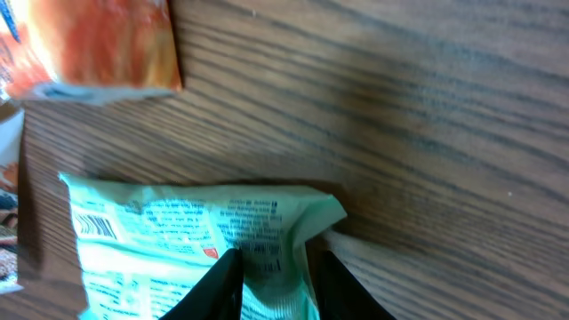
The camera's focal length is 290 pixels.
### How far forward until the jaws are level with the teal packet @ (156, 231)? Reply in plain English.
Depth-wise, along the approach, the teal packet @ (156, 231) lies in front of the fingers by 1.3 centimeters.

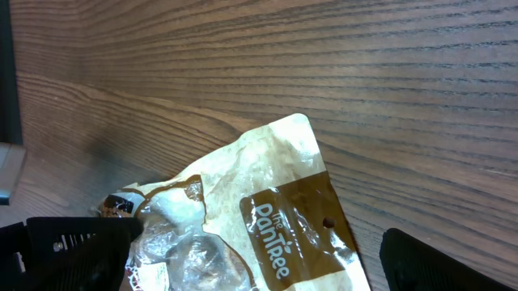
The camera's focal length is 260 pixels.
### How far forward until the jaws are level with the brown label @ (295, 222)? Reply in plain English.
Depth-wise, along the approach, the brown label @ (295, 222) lies in front of the fingers by 7.5 centimeters.

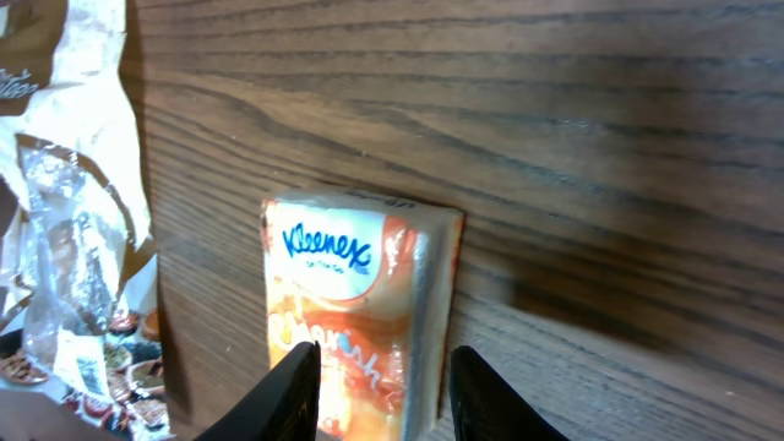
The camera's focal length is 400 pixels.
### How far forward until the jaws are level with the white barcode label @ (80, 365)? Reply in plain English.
Depth-wise, along the approach, the white barcode label @ (80, 365) lies in front of the fingers by 7.5 centimeters.

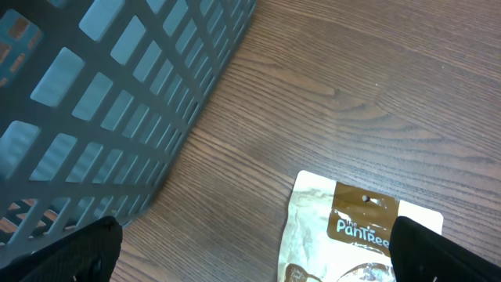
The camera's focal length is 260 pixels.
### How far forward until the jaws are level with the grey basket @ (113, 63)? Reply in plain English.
Depth-wise, along the approach, the grey basket @ (113, 63) lies in front of the fingers by 7.3 centimeters.

